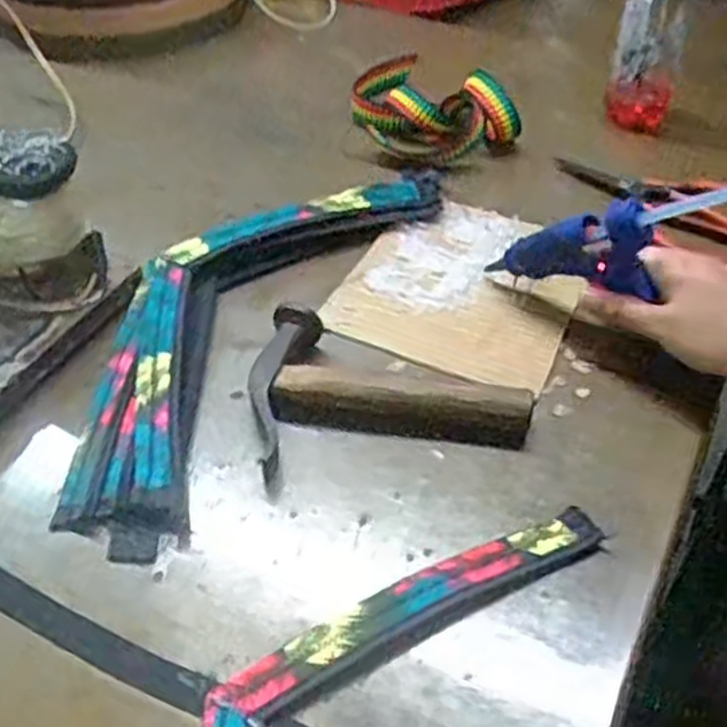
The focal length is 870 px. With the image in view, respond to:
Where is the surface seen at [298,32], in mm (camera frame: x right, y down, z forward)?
(-67, -341, 901)

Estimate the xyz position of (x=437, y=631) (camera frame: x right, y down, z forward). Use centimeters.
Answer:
(3.6, 13.1, 42.6)

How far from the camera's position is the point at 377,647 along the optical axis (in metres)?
0.419

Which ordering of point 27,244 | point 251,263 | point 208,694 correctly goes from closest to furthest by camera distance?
point 208,694, point 27,244, point 251,263

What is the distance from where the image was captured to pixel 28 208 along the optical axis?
1.716 feet

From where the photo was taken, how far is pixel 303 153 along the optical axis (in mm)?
747

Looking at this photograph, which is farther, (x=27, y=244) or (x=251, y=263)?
(x=251, y=263)

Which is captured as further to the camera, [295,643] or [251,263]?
[251,263]

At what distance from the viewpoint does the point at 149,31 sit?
0.813m

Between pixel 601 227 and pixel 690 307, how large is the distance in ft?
0.239

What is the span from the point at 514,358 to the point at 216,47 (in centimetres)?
43.9

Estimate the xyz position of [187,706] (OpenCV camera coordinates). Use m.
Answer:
(-0.082, 0.159, 0.404)

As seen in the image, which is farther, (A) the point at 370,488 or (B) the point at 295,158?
(B) the point at 295,158

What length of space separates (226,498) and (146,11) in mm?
521

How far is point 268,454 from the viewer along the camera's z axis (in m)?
0.500

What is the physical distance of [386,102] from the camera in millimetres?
749

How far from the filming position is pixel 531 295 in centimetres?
61.0

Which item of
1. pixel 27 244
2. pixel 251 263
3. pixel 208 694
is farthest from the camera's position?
pixel 251 263

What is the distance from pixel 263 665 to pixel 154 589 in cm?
7.5

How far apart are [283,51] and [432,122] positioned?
0.696ft

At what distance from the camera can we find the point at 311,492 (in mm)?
485

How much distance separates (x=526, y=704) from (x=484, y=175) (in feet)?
1.443

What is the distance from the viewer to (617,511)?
1.584ft
